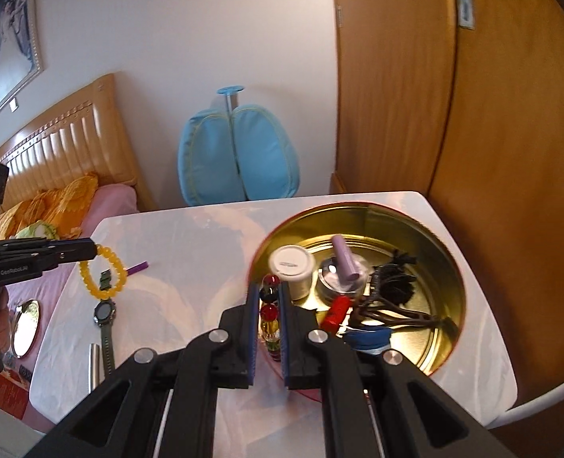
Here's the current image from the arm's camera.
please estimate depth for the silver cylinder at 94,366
0.227m

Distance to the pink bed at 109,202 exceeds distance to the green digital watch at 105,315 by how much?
0.637m

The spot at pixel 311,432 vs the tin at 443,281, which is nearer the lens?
the spot at pixel 311,432

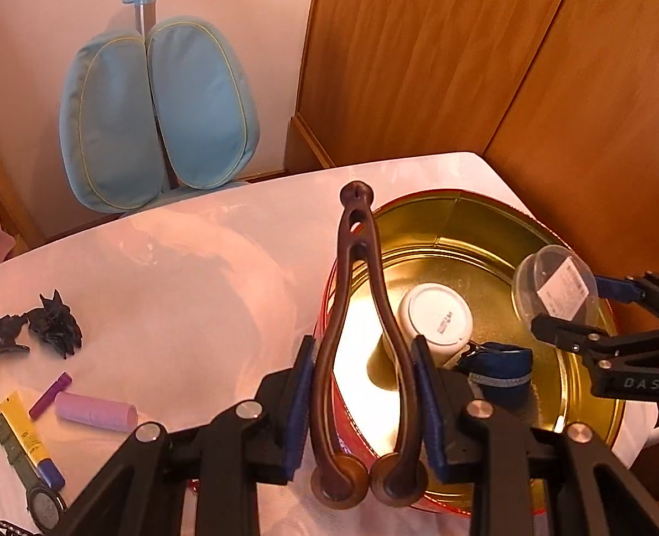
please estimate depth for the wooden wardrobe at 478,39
0.397m

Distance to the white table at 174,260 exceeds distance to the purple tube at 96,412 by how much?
0.106m

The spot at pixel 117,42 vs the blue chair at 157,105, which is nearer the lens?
the spot at pixel 117,42

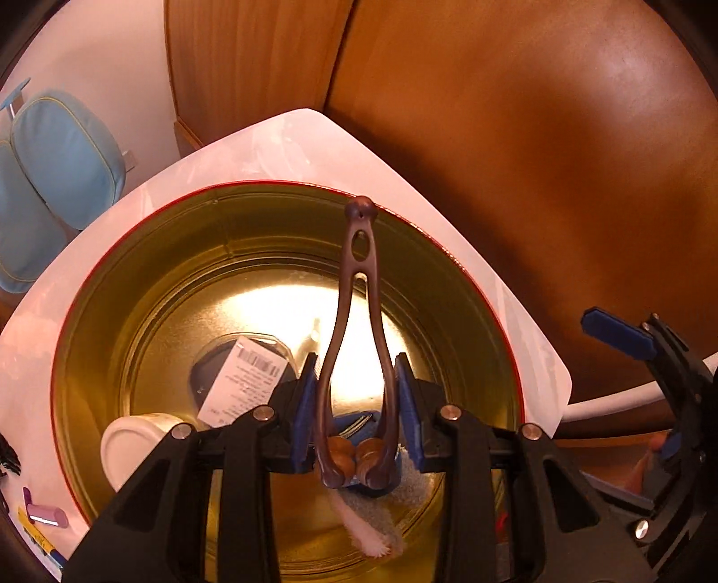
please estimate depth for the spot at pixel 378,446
0.099m

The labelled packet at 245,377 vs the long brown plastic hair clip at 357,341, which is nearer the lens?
the labelled packet

